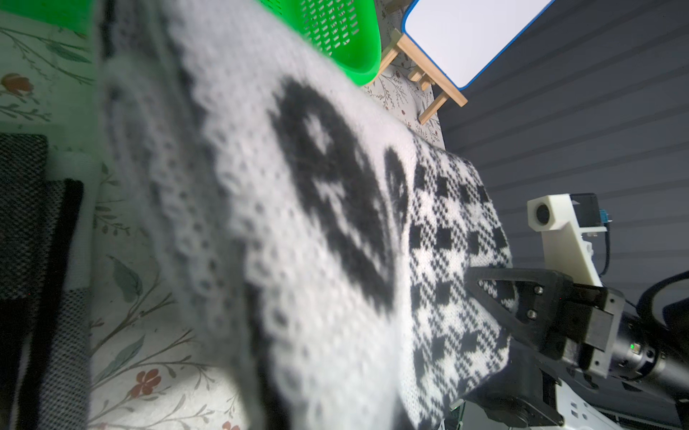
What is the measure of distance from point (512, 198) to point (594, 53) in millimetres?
277

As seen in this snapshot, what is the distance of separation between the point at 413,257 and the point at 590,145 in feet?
1.727

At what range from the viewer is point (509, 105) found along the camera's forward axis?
1.764 ft

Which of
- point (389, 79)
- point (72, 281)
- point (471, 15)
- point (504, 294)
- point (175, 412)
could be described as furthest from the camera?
point (389, 79)

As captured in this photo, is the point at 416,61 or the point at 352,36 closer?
the point at 352,36

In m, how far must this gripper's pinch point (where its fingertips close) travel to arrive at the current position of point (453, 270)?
0.149

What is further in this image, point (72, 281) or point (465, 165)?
point (465, 165)

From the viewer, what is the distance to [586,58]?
446mm

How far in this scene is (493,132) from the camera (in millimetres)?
567

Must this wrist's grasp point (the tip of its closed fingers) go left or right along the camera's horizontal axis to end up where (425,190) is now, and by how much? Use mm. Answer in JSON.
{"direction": "right", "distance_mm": 66}

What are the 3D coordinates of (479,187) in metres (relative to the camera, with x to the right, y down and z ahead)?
(0.136, -0.024, 0.243)

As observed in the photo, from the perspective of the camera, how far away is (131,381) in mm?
155

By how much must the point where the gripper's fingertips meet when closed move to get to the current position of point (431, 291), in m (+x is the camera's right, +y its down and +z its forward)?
(0.071, 0.009, 0.101)

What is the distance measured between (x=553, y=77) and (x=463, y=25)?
28.1cm

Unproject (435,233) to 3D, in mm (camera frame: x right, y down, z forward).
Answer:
(76, 15, 200)

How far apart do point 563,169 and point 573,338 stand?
1.467ft

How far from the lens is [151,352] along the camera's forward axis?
0.164m

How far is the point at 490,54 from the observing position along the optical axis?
40.2 cm

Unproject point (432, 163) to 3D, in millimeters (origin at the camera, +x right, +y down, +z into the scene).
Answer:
(75, -39, 204)

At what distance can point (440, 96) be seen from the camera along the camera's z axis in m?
0.464

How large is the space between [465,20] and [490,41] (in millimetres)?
70

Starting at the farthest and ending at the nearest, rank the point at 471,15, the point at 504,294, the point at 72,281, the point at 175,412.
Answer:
the point at 471,15
the point at 504,294
the point at 175,412
the point at 72,281

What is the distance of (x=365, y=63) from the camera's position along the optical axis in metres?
0.235

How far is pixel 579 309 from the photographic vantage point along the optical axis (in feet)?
0.622

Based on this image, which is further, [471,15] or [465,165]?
[471,15]

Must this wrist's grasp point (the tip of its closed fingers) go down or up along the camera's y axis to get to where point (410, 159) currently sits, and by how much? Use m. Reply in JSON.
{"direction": "up", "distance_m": 0.087}

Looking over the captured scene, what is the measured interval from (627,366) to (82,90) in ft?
1.472
